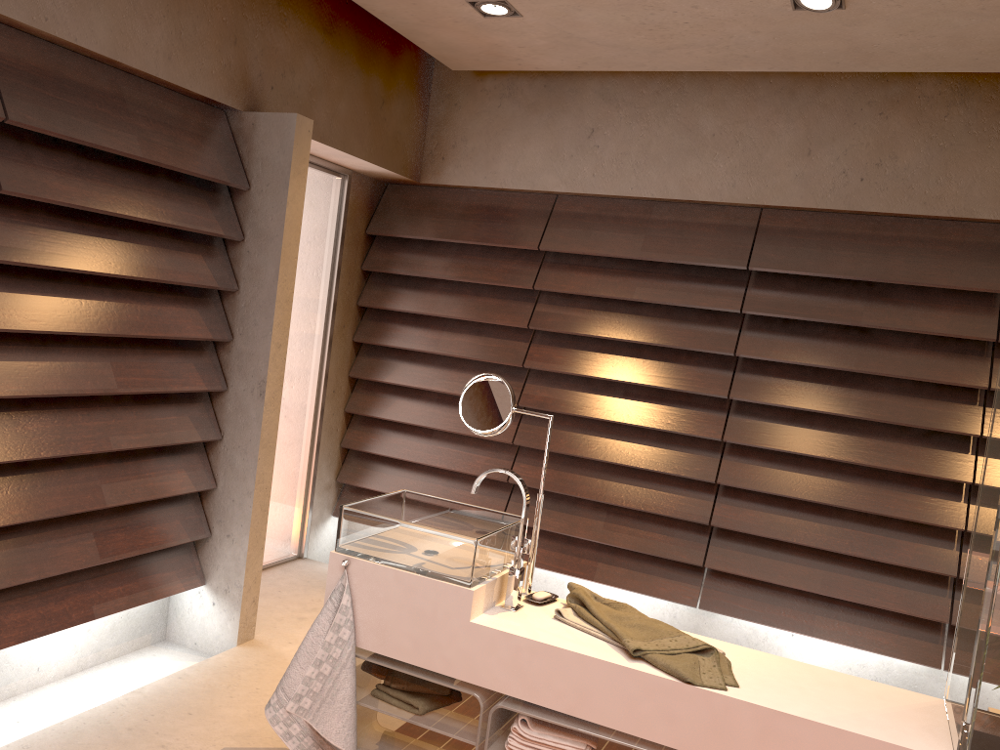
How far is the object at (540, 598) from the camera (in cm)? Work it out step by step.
Endpoints: (523, 598), (557, 598)
Real size ≈ 9.3 cm
Apparent size = 557 - 523 = 34 px
Focal length ≈ 870 px
Depth = focal length × real size / apparent size = 870 × 9.3 / 34 = 238.0 cm
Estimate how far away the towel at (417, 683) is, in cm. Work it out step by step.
Endpoints: (385, 676), (449, 694)
Real size ≈ 18.4 cm
Apparent size = √((449 - 385)² + (694 - 676)²) = 66 px
Depth = focal length × real size / apparent size = 870 × 18.4 / 66 = 242.5 cm
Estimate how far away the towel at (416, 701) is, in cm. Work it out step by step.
Endpoints: (370, 692), (460, 700)
Real size ≈ 24.4 cm
Apparent size = √((460 - 370)² + (700 - 692)²) = 90 px
Depth = focal length × real size / apparent size = 870 × 24.4 / 90 = 235.9 cm
